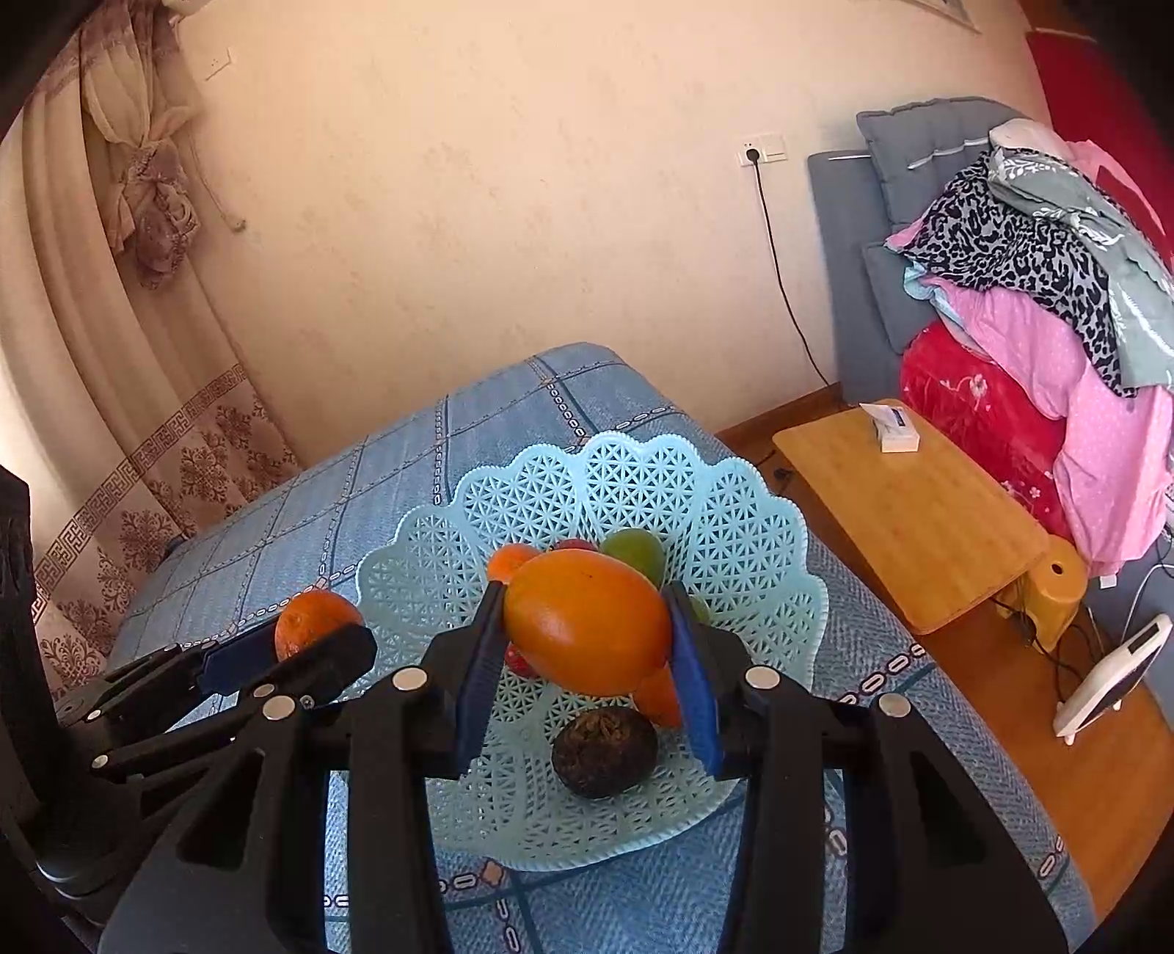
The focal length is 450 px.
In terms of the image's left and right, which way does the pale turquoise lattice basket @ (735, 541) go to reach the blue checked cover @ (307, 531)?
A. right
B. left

B.

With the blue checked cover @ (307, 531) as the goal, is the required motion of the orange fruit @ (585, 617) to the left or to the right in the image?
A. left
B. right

A.

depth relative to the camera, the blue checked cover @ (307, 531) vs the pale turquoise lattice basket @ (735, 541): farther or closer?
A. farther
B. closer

A.

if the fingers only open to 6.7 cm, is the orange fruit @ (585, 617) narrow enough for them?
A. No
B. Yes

B.

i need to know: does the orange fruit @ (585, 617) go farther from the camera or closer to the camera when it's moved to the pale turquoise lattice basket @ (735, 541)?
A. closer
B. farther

B.

